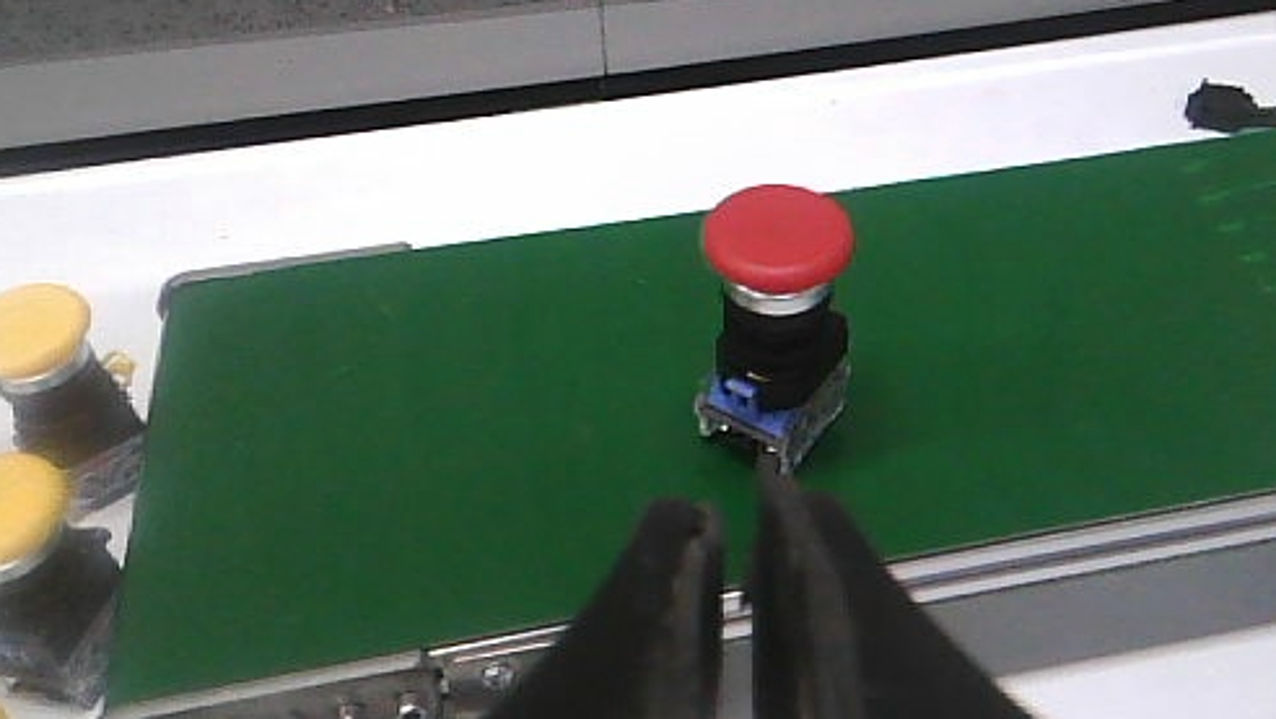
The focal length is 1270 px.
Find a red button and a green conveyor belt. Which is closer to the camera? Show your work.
Red button: at (779, 240), depth ≈ 31.1 cm
Green conveyor belt: at (411, 450), depth ≈ 36.2 cm
Comparison: 31.1 < 36.2
Closer to the camera: red button
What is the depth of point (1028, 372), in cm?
38.0
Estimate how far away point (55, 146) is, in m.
0.568
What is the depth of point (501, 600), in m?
0.326
